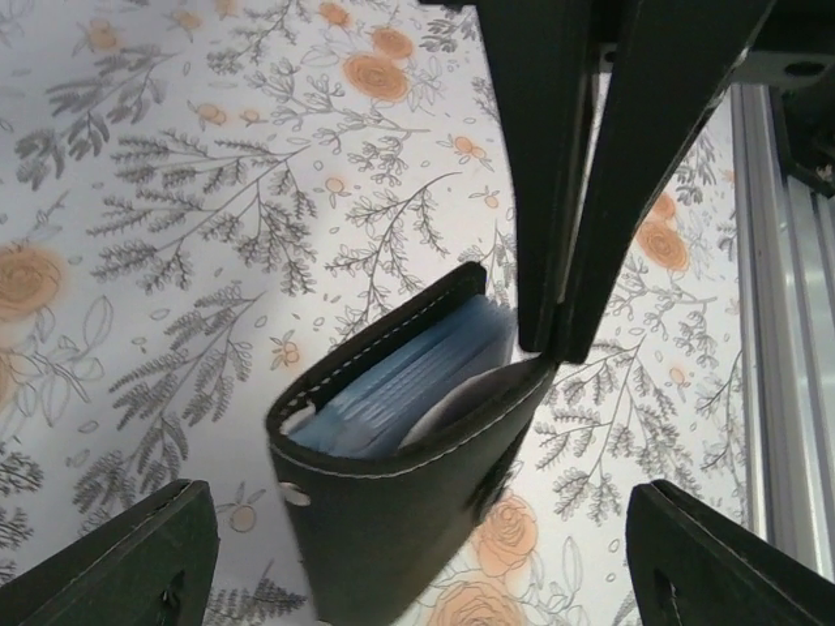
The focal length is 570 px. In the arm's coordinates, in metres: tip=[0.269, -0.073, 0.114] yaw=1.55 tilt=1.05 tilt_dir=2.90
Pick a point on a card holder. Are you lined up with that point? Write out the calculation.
Card holder: at (386, 514)
Where the gripper would land if lowered vertically: (388, 538)
Offset right in the image: about -0.003 m
Offset up in the image: about 0.003 m
Image right, in the arm's axes = (cos(yaw), sin(yaw)) = (cos(1.55), sin(1.55)) = (0.021, 1.000)
Image up, in the arm's axes = (-sin(yaw), cos(yaw)) = (-1.000, 0.021)
Move = offset right * image right + offset up * image up = -0.003 * (0.021, 1.000) + 0.003 * (-1.000, 0.021) = (-0.003, -0.003) m
New position = tip + move = (0.269, -0.073) + (-0.003, -0.003) = (0.266, -0.076) m
Length of the move = sqrt((-0.003)^2 + (-0.003)^2) = 0.004 m
Lined up (within 0.02 m)? 0.004 < 0.02, so yes
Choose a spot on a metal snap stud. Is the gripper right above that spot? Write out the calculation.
Metal snap stud: at (295, 496)
Where the gripper would land if lowered vertically: (388, 538)
Offset right in the image: about -0.020 m
Offset up in the image: about 0.007 m
Image right, in the arm's axes = (cos(yaw), sin(yaw)) = (cos(1.55), sin(1.55)) = (0.021, 1.000)
Image up, in the arm's axes = (-sin(yaw), cos(yaw)) = (-1.000, 0.021)
Move = offset right * image right + offset up * image up = -0.020 * (0.021, 1.000) + 0.007 * (-1.000, 0.021) = (-0.007, -0.020) m
New position = tip + move = (0.269, -0.073) + (-0.007, -0.020) = (0.262, -0.093) m
Length of the move = sqrt((-0.007)^2 + (-0.020)^2) = 0.021 m
Lined up (within 0.02 m)? 0.021 >= 0.02, so no
